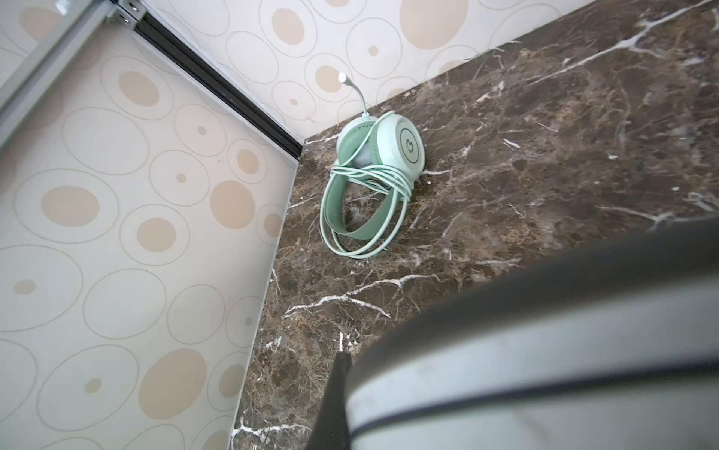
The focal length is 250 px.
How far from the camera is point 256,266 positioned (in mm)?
605

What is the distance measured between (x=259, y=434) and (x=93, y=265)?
363 millimetres

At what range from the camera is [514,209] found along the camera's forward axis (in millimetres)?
312

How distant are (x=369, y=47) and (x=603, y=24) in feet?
1.094

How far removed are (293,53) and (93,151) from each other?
0.371 meters

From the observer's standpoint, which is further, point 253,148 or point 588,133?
point 253,148

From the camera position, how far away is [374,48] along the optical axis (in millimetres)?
462

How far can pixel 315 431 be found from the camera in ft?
0.204

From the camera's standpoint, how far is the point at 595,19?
0.339 metres

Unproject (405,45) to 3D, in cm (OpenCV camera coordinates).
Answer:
(8.8, -29.9, 45.0)

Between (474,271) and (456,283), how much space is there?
2.6 centimetres

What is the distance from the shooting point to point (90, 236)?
0.388 metres

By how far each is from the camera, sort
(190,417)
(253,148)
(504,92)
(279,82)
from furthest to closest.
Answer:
(253,148) → (279,82) → (190,417) → (504,92)

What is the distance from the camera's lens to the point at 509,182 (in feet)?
1.077

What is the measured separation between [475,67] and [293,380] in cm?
58.0

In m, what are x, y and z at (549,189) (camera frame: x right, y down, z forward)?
(0.229, -0.039, 0.298)

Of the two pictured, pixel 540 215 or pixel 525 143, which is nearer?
pixel 540 215

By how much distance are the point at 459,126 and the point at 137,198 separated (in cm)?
56.0

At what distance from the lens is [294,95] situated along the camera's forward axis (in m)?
0.579

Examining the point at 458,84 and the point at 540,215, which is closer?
the point at 540,215

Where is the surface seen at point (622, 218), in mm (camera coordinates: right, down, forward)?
(265, -6, 250)

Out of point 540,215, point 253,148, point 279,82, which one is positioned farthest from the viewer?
point 253,148

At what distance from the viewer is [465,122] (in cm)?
40.2
